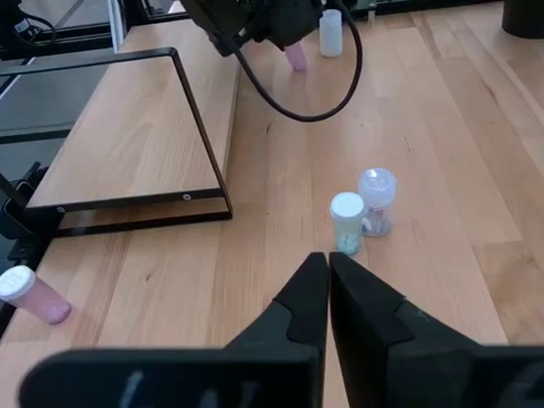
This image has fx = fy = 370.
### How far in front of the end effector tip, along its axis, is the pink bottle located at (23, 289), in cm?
14.5 centimeters

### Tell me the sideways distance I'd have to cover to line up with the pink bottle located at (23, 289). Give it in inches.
9.0 inches left

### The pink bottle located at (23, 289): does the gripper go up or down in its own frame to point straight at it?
down

